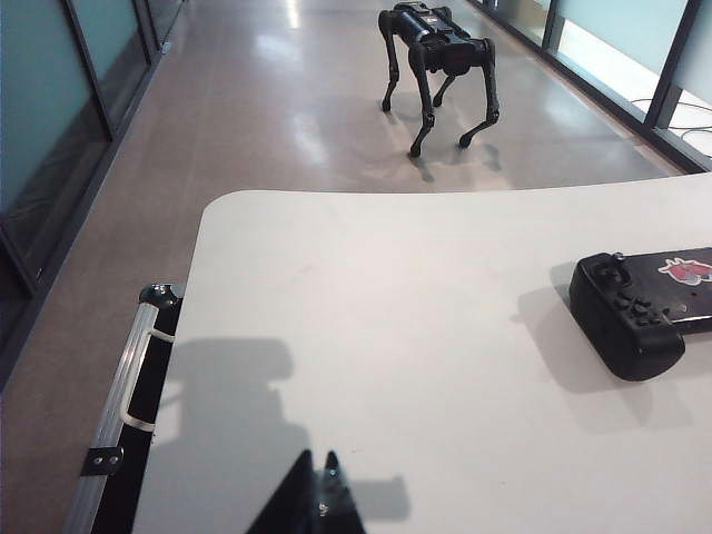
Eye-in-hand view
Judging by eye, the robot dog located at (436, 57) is 6 ft from the camera.
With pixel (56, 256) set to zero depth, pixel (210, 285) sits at -4 ft.
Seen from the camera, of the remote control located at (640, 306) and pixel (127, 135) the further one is pixel (127, 135).
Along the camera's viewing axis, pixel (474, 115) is 8 ft out.
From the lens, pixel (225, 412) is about 1 ft away.
